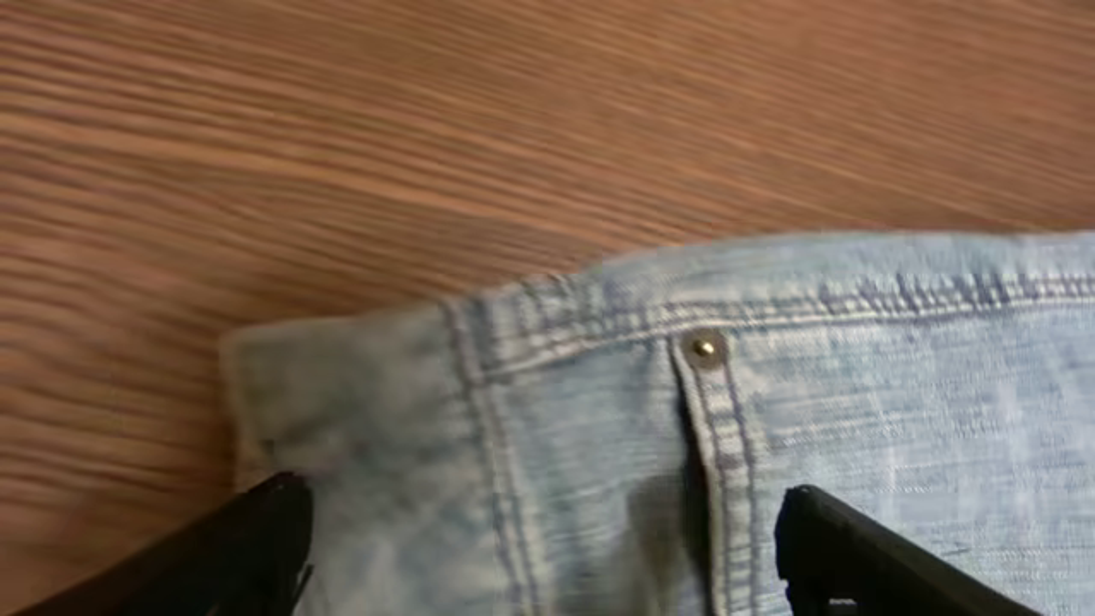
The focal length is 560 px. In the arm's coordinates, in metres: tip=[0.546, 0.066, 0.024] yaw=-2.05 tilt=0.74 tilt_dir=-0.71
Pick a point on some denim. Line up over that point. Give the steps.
Denim: pixel (550, 464)
Where the gripper would land: (522, 497)
Gap right in the image ≈ 0.006 m
Gap up in the image ≈ 0.006 m
Image right, in the arm's axes = (cos(yaw), sin(yaw)) = (cos(-2.05), sin(-2.05)) = (-0.461, -0.887)
Image up, in the arm's axes = (-sin(yaw), cos(yaw)) = (0.887, -0.461)
Move = gap right * image right + gap up * image up = 0.006 * (-0.461, -0.887) + 0.006 * (0.887, -0.461) = (0.003, -0.008) m
Target = tip + move = (0.546, 0.066) + (0.003, -0.008) = (0.549, 0.058) m
Distance to move = sqrt(0.003^2 + (-0.008)^2) = 0.009 m
Lined up before the move (within 0.02 m)? 0.009 < 0.02, so yes
